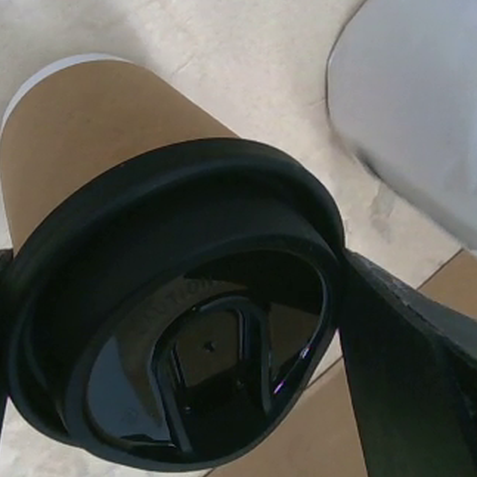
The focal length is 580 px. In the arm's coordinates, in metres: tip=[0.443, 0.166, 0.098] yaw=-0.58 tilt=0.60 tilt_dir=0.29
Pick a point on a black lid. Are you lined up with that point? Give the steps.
Black lid: pixel (176, 325)
Spot straight below the gripper: (180, 263)
Offset right in the image ≈ -0.015 m
Offset up in the image ≈ 0.009 m (measured in the arm's xy plane; from this camera angle, the point appears below the landing spot)
Image right, in the arm's axes = (cos(yaw), sin(yaw)) = (cos(-0.58), sin(-0.58)) = (0.836, -0.548)
Image up, in the arm's axes = (-sin(yaw), cos(yaw)) = (0.548, 0.836)
Move = offset right * image right + offset up * image up = -0.015 * (0.836, -0.548) + 0.009 * (0.548, 0.836) = (-0.008, 0.016) m
Target = tip + move = (0.443, 0.166) + (-0.008, 0.016) = (0.435, 0.182) m
Distance to move = sqrt((-0.008)^2 + 0.016^2) = 0.018 m
Lined up (within 0.02 m)? 0.018 < 0.02, so yes
